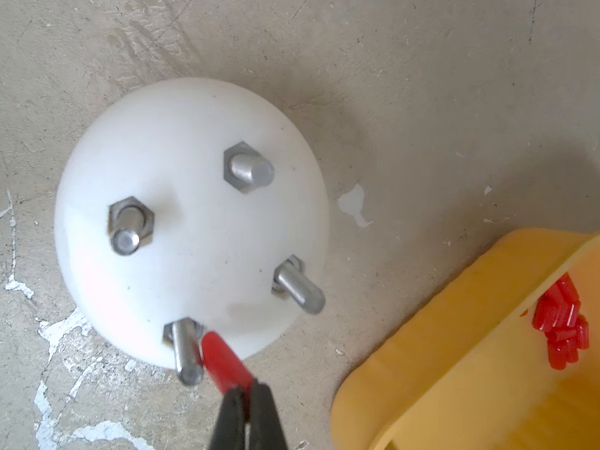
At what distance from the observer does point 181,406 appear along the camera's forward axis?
246 millimetres

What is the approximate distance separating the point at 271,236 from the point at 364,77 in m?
0.165

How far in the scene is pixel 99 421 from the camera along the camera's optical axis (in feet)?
0.746

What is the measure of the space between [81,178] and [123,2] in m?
0.126

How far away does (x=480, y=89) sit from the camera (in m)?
0.288

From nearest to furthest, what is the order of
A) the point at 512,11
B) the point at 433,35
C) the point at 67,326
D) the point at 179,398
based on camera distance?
the point at 67,326 → the point at 179,398 → the point at 433,35 → the point at 512,11

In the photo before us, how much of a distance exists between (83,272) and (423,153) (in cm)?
23.5

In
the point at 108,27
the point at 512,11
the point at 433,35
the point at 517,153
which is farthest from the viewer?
the point at 517,153

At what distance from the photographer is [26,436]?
0.212m

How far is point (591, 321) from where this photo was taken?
34.8 cm

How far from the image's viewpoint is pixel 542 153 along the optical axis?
12.62 inches

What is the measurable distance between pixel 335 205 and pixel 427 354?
102 mm

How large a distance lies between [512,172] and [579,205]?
76 millimetres

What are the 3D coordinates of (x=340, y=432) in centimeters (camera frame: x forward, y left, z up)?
(26.2, -2.4, -12.6)

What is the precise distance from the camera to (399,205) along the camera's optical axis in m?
0.280

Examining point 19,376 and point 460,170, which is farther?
point 460,170

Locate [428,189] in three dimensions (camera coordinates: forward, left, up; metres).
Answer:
(0.286, -0.090, 0.025)

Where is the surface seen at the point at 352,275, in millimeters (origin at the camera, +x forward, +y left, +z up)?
(276, -34, -32)

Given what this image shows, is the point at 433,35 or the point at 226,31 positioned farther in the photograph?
the point at 433,35

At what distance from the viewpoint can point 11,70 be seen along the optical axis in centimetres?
17.3

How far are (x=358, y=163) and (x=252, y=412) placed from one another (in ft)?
0.655

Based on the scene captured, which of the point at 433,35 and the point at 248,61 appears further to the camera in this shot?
the point at 433,35

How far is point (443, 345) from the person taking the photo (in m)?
0.252
